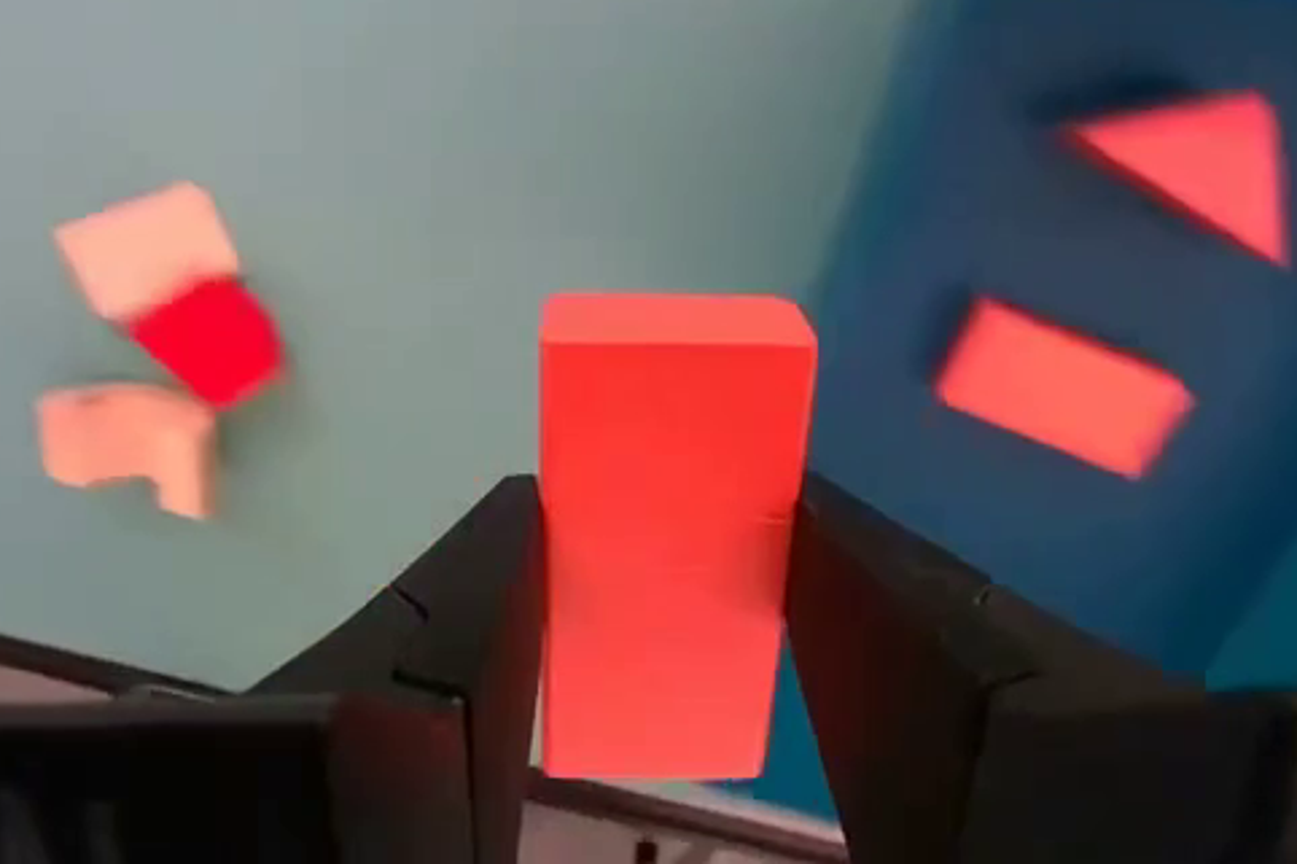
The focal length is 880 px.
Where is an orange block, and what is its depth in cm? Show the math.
Location: (1066, 391)
Opposite edges: (957, 348), (1169, 433)
Span in pixels = sqrt((1169 - 957)**2 + (433 - 348)**2) = 228 px
Real span ~ 6.8 cm
Depth = focal length * real span / span in pixels = 880 * 6.8 / 228 = 26.2 cm
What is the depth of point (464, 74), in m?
0.255
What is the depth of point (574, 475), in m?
0.096
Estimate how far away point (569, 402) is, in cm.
9.3
